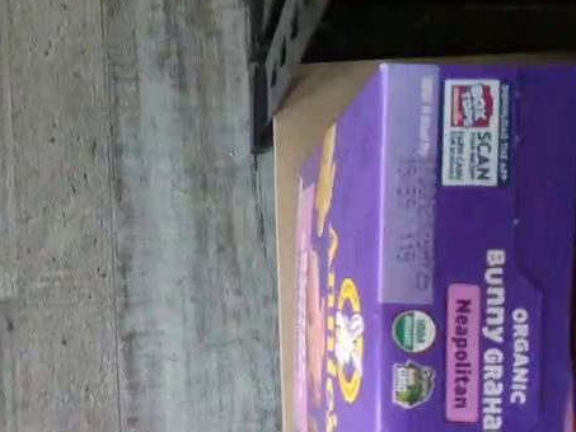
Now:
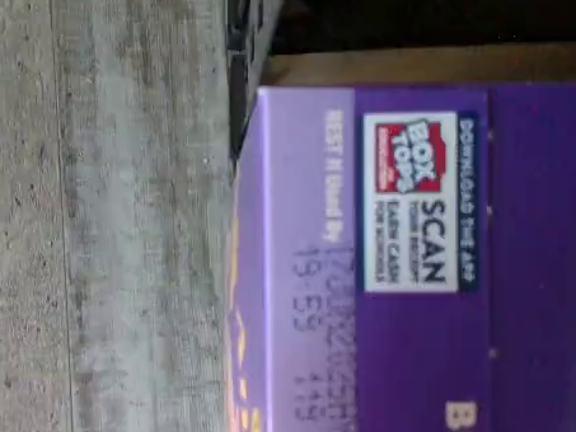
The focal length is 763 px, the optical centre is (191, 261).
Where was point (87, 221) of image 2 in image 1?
[131, 205]
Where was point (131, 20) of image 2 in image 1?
[169, 37]
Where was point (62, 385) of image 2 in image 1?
[110, 343]
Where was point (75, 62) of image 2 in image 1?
[122, 72]
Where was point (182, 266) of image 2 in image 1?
[211, 243]
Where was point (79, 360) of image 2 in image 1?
[124, 322]
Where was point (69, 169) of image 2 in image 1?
[116, 161]
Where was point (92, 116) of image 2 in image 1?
[136, 117]
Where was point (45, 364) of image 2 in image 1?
[95, 325]
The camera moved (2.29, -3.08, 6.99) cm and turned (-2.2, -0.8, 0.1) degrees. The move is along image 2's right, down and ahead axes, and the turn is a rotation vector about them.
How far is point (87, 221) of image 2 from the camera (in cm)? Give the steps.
Match in image 1: (131, 205)
Lens distortion: small
Without the rotation = (131, 205) rotated by (2.2, 0.8, -0.1) degrees = (141, 176)
Shift in x = 141 - 87 = 54 px
Pixels from centre = 141 - 191 = -50 px
Depth = (focal length × move right - pixels from centre × move ahead) / shift = (763 × 2.29 - (-50) × 6.99) / 54 = (1747.27 - (-349.5)) / 54 = 2096.77 / 54 = 38.8 cm
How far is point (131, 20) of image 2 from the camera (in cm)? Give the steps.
Match in image 1: (169, 37)
Lens distortion: small
Without the rotation = (169, 37) rotated by (2.2, 0.8, -0.1) degrees = (179, 5)
Shift in x = 179 - 131 = 48 px
Pixels from centre = 179 - 191 = -12 px
Depth = (focal length × move right - pixels from centre × move ahead) / shift = (763 × 2.29 - (-12) × 6.99) / 48 = (1747.27 - (-83.88)) / 48 = 1831.15 / 48 = 38.1 cm
